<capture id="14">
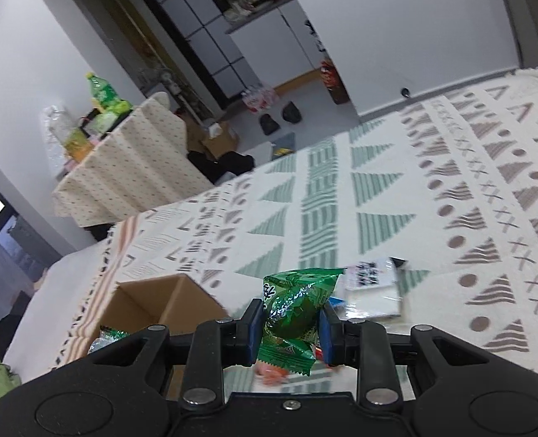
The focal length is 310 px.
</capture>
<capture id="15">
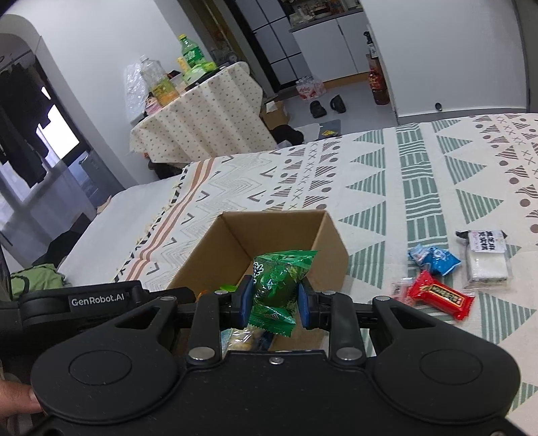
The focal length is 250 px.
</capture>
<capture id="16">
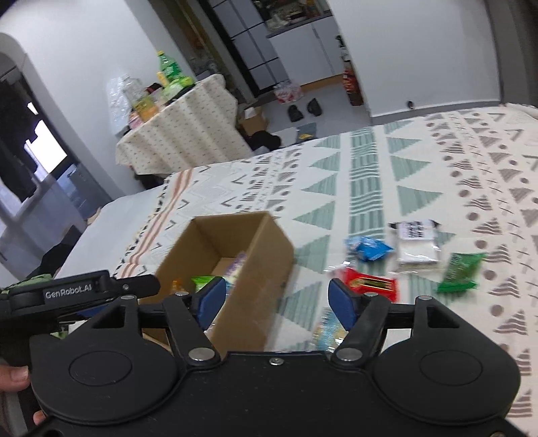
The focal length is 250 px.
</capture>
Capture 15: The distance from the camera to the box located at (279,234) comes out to thirty centimetres.
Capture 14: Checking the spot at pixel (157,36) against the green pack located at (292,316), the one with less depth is the green pack located at (292,316).
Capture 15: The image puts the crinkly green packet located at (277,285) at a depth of thirteen centimetres.
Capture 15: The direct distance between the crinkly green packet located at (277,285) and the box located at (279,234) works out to seventeen centimetres.
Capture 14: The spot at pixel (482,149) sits thirty-two centimetres from the camera.
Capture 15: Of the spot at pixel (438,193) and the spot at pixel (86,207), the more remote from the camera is the spot at pixel (86,207).
